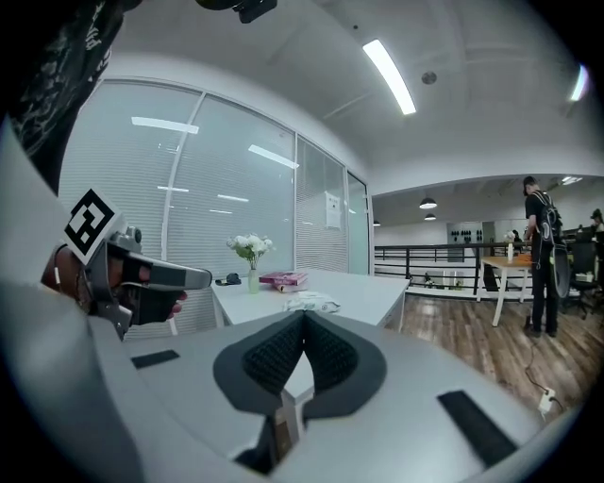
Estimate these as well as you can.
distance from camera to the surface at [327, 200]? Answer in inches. 73.6in
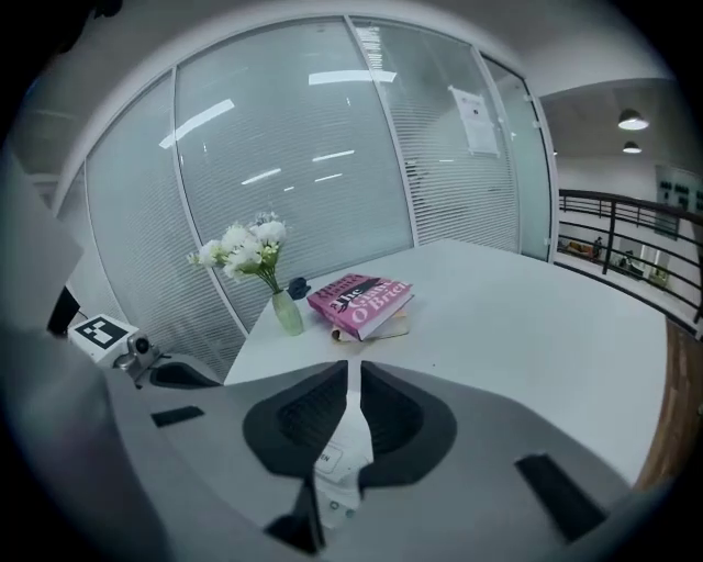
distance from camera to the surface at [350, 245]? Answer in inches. 32.7in
